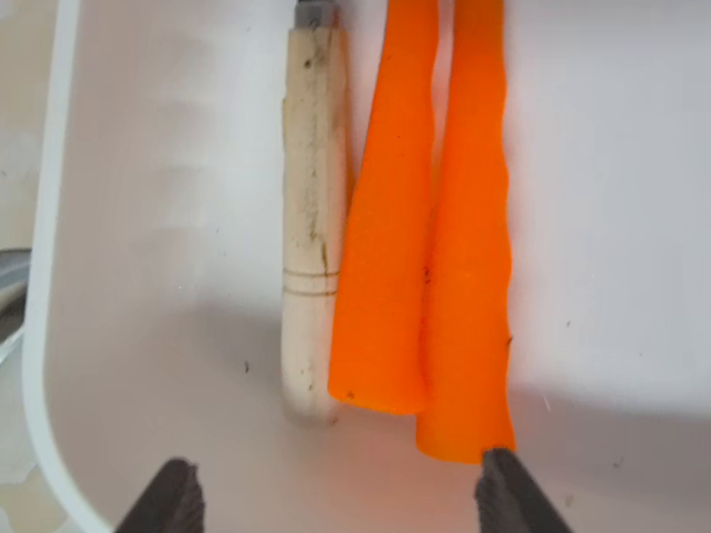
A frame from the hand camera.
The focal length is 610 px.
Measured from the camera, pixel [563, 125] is 20.4 cm away.
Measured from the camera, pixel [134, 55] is 18.4 cm away.
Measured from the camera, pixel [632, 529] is 22.2 cm away.
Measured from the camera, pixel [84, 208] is 18.3 cm away.
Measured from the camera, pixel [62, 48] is 16.3 cm away.
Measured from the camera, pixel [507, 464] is 9.8 cm away.
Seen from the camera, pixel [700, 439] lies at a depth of 21.8 cm.
